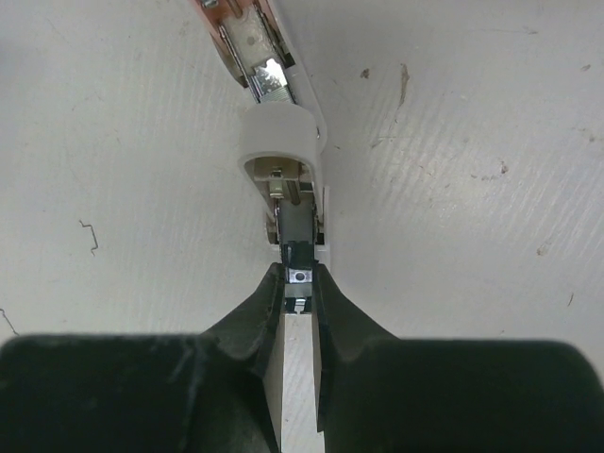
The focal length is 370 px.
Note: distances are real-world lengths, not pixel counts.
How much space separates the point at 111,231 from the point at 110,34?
0.09m

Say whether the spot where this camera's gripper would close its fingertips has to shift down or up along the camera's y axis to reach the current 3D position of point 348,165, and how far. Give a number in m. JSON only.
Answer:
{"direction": "up", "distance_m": 0.046}

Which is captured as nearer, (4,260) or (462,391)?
(462,391)

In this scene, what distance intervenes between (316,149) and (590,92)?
0.12 meters

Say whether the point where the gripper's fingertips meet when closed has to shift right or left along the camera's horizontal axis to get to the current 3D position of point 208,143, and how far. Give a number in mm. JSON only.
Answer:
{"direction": "left", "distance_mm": 42}

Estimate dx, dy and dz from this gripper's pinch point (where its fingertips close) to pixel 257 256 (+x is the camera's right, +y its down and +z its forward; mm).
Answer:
(-21, -4, 31)

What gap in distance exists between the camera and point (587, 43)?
0.14 m

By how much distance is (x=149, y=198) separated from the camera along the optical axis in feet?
0.58

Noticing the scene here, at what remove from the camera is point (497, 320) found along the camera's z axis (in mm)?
179

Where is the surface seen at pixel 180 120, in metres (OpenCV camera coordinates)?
(-0.055, -0.049, 0.165)

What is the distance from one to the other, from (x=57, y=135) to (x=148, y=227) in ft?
0.20

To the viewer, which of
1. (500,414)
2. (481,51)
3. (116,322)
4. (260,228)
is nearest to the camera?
(500,414)

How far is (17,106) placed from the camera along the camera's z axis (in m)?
0.17

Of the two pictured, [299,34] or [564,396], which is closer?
[564,396]

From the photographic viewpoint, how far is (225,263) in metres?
0.18

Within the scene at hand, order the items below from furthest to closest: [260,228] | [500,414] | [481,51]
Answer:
[260,228], [481,51], [500,414]

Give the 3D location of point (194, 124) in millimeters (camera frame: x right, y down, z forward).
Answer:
(-49, -47, 164)

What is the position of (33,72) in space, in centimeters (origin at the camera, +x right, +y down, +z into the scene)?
(-12.2, -7.1, 16.4)

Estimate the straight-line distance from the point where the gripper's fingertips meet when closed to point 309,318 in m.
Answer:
0.05

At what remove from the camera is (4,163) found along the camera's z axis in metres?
0.18

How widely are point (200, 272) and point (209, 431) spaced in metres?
0.16

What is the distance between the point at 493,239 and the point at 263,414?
0.14 meters

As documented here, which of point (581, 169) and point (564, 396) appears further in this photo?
point (581, 169)

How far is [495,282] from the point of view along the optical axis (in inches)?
6.82

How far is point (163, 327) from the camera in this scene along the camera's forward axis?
0.650 feet

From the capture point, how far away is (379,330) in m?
0.09

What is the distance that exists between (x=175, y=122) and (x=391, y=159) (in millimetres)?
98
